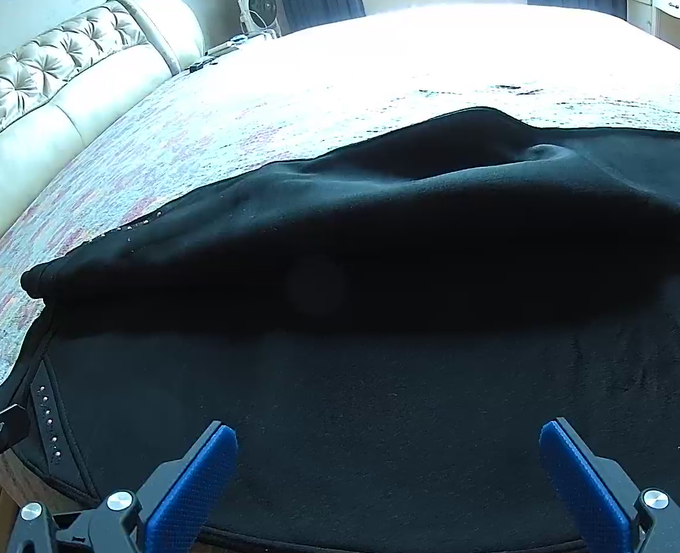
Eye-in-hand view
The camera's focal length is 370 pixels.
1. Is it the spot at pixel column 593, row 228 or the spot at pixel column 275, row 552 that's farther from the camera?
spot at pixel column 593, row 228
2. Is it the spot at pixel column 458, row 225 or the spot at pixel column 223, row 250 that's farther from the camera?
spot at pixel column 223, row 250
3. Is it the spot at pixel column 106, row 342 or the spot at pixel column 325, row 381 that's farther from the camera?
spot at pixel column 106, row 342
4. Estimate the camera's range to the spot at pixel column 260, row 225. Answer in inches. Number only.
8.9
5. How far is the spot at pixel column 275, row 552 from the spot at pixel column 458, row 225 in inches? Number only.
7.3
